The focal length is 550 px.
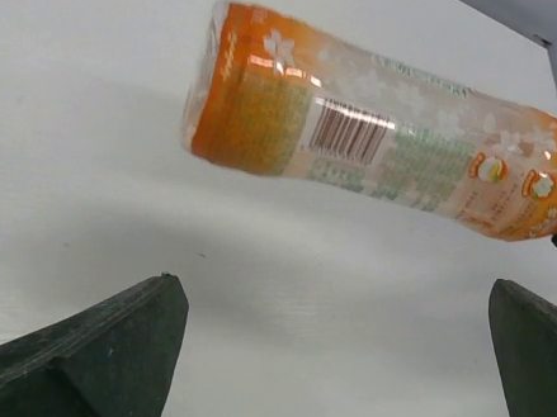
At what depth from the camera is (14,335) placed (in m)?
0.341

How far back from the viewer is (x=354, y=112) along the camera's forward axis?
20.3 centimetres

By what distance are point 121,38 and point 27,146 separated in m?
0.117

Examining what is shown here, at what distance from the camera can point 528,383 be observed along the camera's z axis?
10.7 cm

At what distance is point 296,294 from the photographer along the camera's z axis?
449 millimetres

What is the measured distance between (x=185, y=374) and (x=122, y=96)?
20.7cm

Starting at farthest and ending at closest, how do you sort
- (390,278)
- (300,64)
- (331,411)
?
(390,278) > (331,411) > (300,64)

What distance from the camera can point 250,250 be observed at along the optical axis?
17.38 inches

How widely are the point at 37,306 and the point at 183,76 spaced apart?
211mm

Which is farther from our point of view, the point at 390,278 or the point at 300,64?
the point at 390,278

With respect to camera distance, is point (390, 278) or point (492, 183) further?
point (390, 278)

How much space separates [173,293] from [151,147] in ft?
0.973

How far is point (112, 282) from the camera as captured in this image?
379 millimetres

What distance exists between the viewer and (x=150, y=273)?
394 mm

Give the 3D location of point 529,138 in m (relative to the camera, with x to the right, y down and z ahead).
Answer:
(0.106, -0.030, 0.221)

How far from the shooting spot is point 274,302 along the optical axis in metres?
0.437

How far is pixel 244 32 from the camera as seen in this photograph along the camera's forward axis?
19.6 centimetres

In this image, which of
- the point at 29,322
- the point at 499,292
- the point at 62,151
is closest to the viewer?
the point at 499,292

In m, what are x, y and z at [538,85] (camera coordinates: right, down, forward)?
(0.392, -0.186, 0.791)

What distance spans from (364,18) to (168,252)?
367 mm

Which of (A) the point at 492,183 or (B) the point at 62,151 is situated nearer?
(A) the point at 492,183

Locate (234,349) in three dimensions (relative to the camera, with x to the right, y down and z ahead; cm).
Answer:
(-3.1, 10.3, 40.6)

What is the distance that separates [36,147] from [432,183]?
27.5cm
